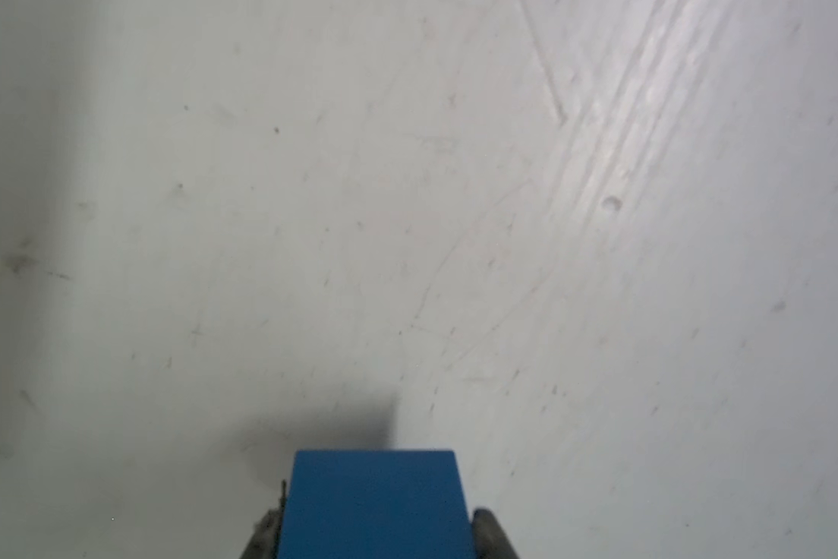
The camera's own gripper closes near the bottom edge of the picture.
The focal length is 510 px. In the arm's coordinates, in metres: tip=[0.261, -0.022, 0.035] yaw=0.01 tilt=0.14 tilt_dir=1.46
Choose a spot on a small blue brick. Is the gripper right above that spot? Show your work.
Small blue brick: pixel (374, 555)
Spot straight below the gripper: (381, 536)
Gap right in the picture ≈ -0.001 m
Gap up in the picture ≈ 0.012 m, after correcting for the viewing angle (in raw pixels, the point is below the landing spot)
Picture right, in the arm's axes = (cos(yaw), sin(yaw)) = (cos(0.01), sin(0.01)) = (1.000, 0.010)
Picture up, in the arm's axes = (-sin(yaw), cos(yaw)) = (-0.010, 1.000)
Move = gap right · picture right + gap up · picture up = -0.001 · (1.000, 0.010) + 0.012 · (-0.010, 1.000) = (-0.001, 0.012) m
Goal = tip + move = (0.261, -0.022) + (-0.001, 0.012) = (0.260, -0.010) m
Distance to move = √((-0.001)² + 0.012²) = 0.012 m
Lined up (within 0.02 m)? 0.012 < 0.02, so yes
